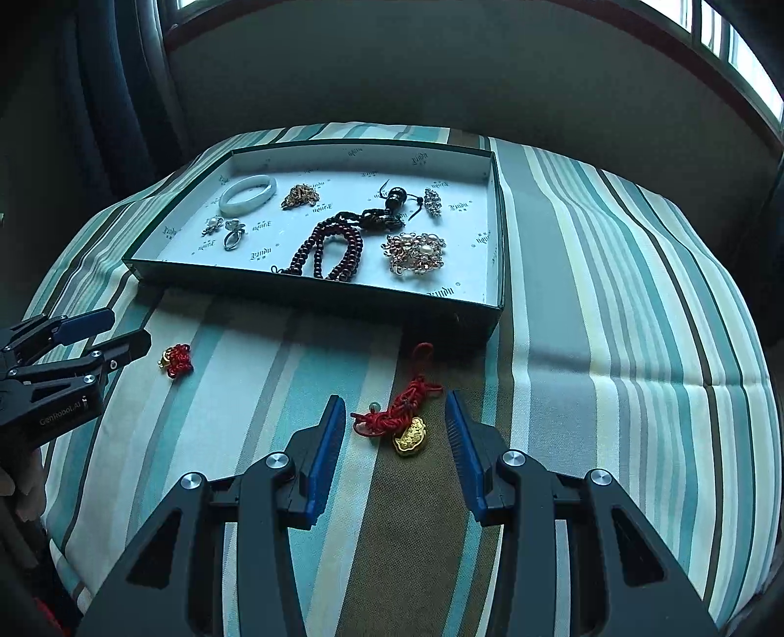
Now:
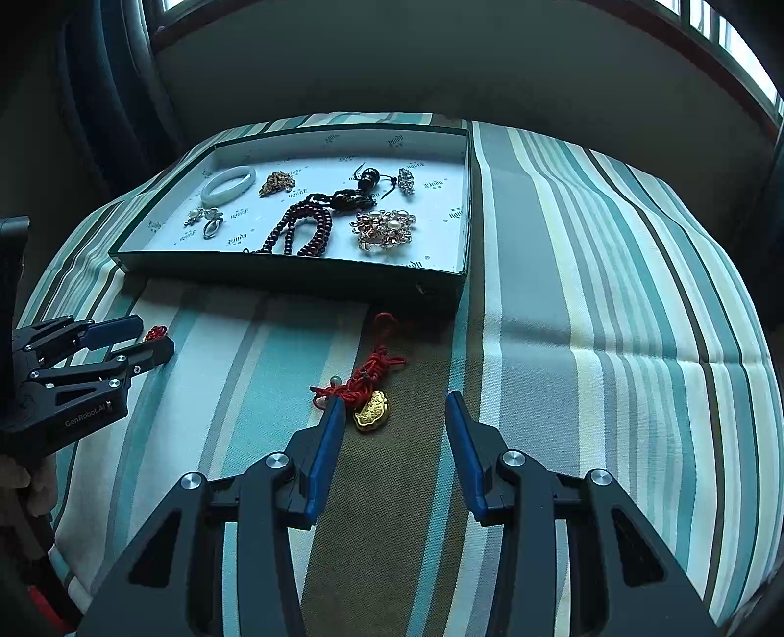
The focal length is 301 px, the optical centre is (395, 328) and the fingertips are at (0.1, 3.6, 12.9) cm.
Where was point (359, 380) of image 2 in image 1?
[400, 408]
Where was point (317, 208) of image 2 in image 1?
[346, 227]
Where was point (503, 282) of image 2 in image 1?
[529, 310]
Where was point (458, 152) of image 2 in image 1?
[481, 172]
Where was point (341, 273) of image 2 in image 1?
[376, 298]
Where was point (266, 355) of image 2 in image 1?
[300, 377]
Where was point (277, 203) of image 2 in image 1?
[301, 217]
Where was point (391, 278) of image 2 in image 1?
[426, 305]
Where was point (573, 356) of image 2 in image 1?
[593, 383]
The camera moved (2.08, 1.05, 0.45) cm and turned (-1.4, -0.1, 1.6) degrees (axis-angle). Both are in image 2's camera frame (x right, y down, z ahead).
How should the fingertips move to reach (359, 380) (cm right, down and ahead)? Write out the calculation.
Same point in image 1: (400, 408)
Lens distortion: small
Corrected for the turn = (400, 408) rotated by (1.4, 0.1, -1.6) degrees = (403, 400)
Disparity in x = 403 - 359 = 44 px
Pixels from centre = 403 - 395 = 8 px
Depth = (focal length × move right - pixels from centre × move ahead) / disparity = (301 × 2.08 - 8 × 0.45) / 44 = (626.08 - 3.6) / 44 = 622.48 / 44 = 14.1 cm
Right of the camera = (x - centre x) × depth / focal length = (359 - 395) × 14.1 / 301 = -1.7 cm
Down from the camera = (y - centre y) × depth / focal length = (380 - 328) × 14.1 / 301 = 2.4 cm
From the fingertips = (right, down, depth) - fingertips = (-1.7, 2.4, 14.1) - (0.1, 3.6, 12.9) = (-1.8, -1.2, 1.2) cm
Between the fingers? maybe
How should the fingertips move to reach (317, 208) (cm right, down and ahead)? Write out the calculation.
Same point in image 1: (346, 227)
Lens distortion: too large to triangulate
Estimated depth ≈ 20.5 cm
Right of the camera ≈ -5.8 cm
Down from the camera ≈ -8.9 cm
From the fingertips = (right, down, depth) - fingertips = (-5.8, -8.9, 20.5) - (0.1, 3.6, 12.9) = (-5.9, -12.5, 7.6) cm
Between the fingers? no
